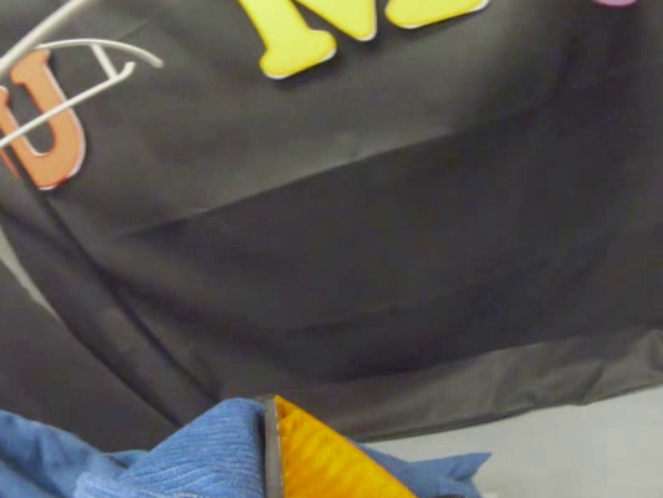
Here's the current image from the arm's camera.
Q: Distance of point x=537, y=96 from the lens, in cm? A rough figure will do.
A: 51 cm
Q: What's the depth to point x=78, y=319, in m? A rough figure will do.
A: 0.88 m
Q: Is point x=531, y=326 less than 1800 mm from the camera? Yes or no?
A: yes
